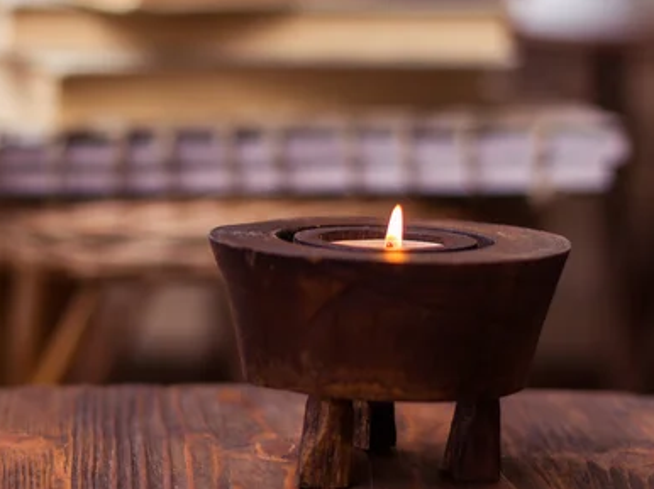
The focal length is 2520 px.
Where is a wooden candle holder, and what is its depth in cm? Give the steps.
Location: (390, 329)
Endpoints: (234, 315), (536, 339)
Size in the image = sqrt((536 - 234)**2 + (339 - 315)**2) = 303 px
Physical size ~ 10.2 cm
Depth = focal length * physical size / size in the image = 2520 * 10.2 / 303 = 84.8 cm
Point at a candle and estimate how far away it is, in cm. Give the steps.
Location: (392, 237)
Endpoints: (332, 242), (443, 246)
Size in the image = sqrt((443 - 332)**2 + (246 - 242)**2) = 111 px
Physical size ~ 3.8 cm
Depth = focal length * physical size / size in the image = 2520 * 3.8 / 111 = 86.3 cm
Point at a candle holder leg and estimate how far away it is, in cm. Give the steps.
Location: (326, 444)
Endpoints: (322, 488), (331, 398)
Size in the image = sqrt((331 - 322)**2 + (488 - 398)**2) = 90 px
Physical size ~ 3.1 cm
Depth = focal length * physical size / size in the image = 2520 * 3.1 / 90 = 86.8 cm
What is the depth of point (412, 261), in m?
0.83
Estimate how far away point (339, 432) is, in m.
0.87
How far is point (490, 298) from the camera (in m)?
0.84
